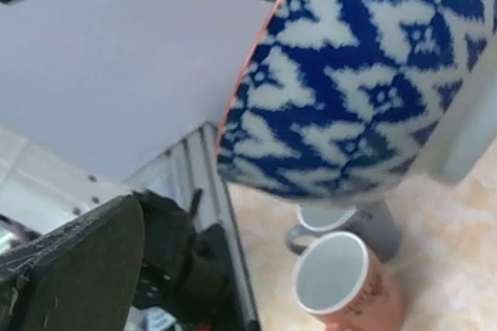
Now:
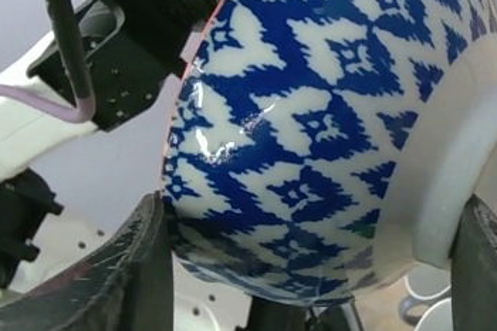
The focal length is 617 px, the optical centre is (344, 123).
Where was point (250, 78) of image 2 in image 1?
moved
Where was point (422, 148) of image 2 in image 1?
moved
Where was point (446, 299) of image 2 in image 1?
[338, 233]
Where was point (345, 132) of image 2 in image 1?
moved
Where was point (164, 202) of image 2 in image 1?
moved
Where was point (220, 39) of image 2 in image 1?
moved
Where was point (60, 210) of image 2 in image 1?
out of view
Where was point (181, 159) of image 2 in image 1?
moved
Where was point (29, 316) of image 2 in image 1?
on the gripper
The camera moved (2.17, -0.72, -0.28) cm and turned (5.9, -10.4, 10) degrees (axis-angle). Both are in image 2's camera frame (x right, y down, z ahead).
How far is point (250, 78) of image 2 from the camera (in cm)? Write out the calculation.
In image 1: it moved, so can't triangulate
Estimated depth ≈ 11.7 cm
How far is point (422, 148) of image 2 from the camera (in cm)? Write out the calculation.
In image 1: it moved, so can't triangulate
Estimated depth ≈ 12.6 cm
